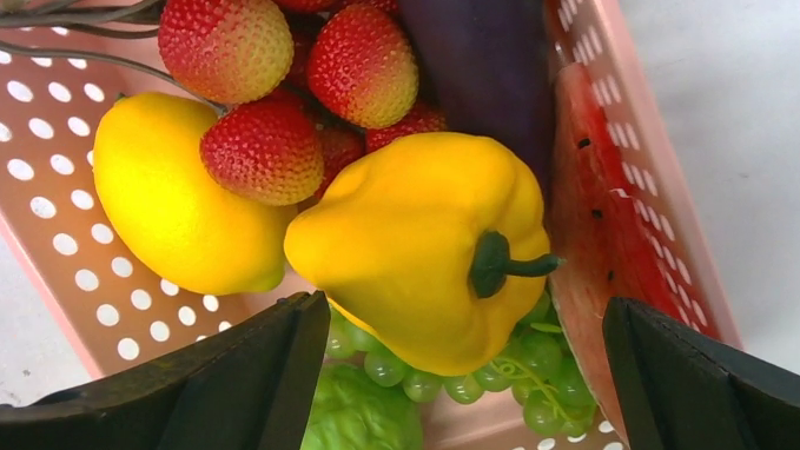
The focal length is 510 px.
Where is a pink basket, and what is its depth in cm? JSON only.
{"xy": [130, 317], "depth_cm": 19.8}
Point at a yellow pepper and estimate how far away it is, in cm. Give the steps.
Pixel: (417, 243)
Opposite edges: (360, 325), (515, 156)
Size in the image = √((515 − 360)² + (325 − 156)²) = 229 px
Actual size ≈ 6.8 cm
Distance = focal length × actual size ÷ size in the image = 510 × 6.8 ÷ 229 = 15.1 cm
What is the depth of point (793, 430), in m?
0.063
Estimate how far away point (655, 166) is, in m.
0.140
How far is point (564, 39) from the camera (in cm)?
19.7
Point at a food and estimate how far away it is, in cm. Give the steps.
Pixel: (205, 237)
Opposite edges: (112, 107), (262, 291)
Size in the image = √((262 − 112)² + (291 − 107)²) = 237 px
Actual size ≈ 8.8 cm
Distance = focal length × actual size ÷ size in the image = 510 × 8.8 ÷ 237 = 18.9 cm
